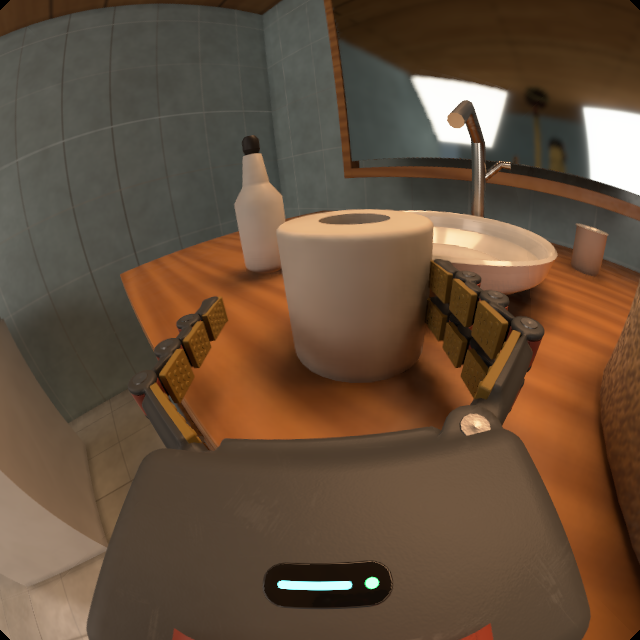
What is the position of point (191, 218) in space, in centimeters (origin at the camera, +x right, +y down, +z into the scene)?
(-81.3, -64.2, 148.4)

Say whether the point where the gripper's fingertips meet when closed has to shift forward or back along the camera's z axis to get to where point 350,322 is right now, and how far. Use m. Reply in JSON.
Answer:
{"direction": "back", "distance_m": 0.020}

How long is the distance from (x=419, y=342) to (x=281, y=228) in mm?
118

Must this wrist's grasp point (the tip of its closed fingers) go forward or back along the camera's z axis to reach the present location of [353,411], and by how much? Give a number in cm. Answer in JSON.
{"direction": "back", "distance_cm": 1.8}

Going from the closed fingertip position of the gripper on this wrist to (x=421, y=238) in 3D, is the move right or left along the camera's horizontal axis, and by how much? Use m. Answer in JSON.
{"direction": "right", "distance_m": 0.051}

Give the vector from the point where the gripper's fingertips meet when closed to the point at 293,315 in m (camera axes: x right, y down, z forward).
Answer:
(-0.021, 0.011, 0.008)

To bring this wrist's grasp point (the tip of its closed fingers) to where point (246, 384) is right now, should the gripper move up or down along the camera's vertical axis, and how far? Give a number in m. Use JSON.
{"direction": "down", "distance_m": 0.058}

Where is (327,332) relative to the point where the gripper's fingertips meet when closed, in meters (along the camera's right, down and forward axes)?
(0.001, 0.021, -0.011)

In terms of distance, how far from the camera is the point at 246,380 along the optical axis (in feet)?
0.597

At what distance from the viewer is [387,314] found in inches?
5.74

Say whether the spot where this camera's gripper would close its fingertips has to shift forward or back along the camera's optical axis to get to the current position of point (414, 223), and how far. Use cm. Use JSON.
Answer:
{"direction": "back", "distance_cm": 2.7}

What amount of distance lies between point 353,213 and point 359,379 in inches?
4.69

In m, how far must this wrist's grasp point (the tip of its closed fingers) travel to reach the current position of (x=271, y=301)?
0.136

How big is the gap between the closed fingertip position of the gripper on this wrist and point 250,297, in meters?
0.164

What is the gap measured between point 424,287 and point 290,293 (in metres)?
0.083

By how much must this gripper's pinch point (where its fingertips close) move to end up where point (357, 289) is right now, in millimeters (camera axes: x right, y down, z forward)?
(16, -2, -30)

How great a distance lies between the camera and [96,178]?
38.01 inches

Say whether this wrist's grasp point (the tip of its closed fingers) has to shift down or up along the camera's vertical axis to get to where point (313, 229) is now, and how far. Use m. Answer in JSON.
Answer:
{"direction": "up", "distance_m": 0.037}

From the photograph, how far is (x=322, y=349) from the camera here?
0.546ft

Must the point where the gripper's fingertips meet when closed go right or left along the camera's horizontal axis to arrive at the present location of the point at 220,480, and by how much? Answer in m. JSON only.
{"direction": "left", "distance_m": 0.023}
